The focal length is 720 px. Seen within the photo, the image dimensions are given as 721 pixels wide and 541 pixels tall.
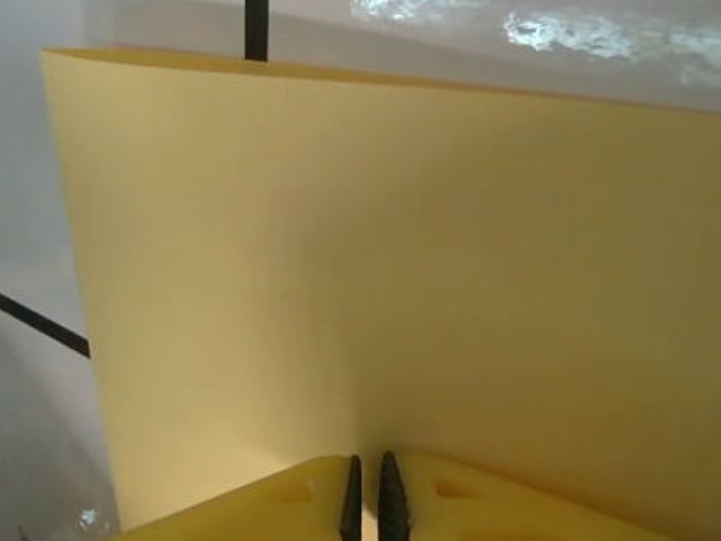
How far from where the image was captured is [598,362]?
2.87 inches

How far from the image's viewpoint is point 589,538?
69mm

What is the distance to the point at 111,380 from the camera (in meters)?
0.125

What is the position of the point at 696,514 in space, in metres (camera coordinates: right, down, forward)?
(0.034, 0.024, 0.073)

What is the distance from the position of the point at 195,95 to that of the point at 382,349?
4.0 cm

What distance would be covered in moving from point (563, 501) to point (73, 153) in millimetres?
86

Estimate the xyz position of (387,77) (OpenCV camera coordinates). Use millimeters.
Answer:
(3, -21, 77)

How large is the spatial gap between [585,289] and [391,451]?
0.035 meters

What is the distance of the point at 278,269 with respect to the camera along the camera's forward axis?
3.67 inches

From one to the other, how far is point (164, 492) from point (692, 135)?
104mm

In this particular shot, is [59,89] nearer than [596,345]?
No

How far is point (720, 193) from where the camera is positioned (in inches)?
2.39

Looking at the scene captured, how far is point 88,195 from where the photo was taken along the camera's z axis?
0.369ft

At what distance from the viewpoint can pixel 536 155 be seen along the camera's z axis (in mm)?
69

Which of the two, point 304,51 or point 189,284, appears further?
point 189,284

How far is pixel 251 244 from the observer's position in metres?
0.095

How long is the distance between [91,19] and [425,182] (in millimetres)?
61

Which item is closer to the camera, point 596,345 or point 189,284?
point 596,345

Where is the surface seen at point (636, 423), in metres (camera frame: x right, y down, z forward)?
(0.028, 0.015, 0.073)

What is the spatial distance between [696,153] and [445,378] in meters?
0.038

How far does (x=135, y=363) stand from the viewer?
0.119 metres
